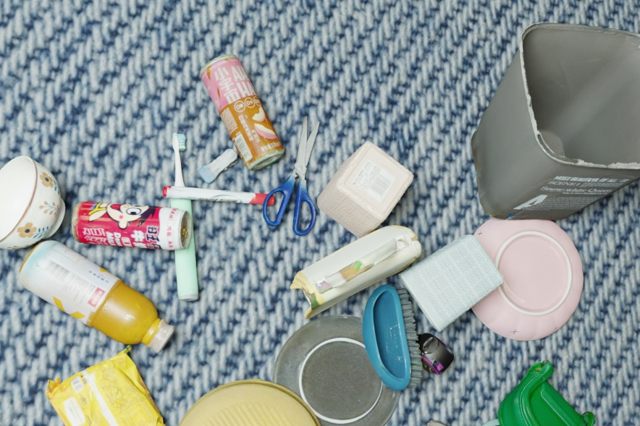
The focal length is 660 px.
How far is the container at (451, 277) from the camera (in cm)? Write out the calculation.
Edge pixels: (418, 305), (488, 254)
True size ≈ 11.6 cm
Size in the image = √((488 − 418)² + (305 − 254)²) = 87 px
Depth = focal length × true size ÷ size in the image = 660 × 11.6 ÷ 87 = 88.0 cm
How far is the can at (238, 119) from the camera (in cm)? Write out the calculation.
Edge pixels: (216, 58), (268, 165)
True size ≈ 15.9 cm
Size in the image = √((268 − 216)² + (165 − 58)²) = 119 px
Depth = focal length × true size ÷ size in the image = 660 × 15.9 ÷ 119 = 88.2 cm
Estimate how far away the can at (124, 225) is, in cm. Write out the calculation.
Edge pixels: (72, 221), (190, 230)
True size ≈ 14.8 cm
Size in the image = √((190 − 72)² + (230 − 221)²) = 118 px
Depth = focal length × true size ÷ size in the image = 660 × 14.8 ÷ 118 = 82.8 cm
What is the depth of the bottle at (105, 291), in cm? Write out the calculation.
Edge pixels: (26, 255), (168, 341)
True size ≈ 20.2 cm
Size in the image = √((168 − 26)² + (341 − 255)²) = 166 px
Depth = focal length × true size ÷ size in the image = 660 × 20.2 ÷ 166 = 80.3 cm
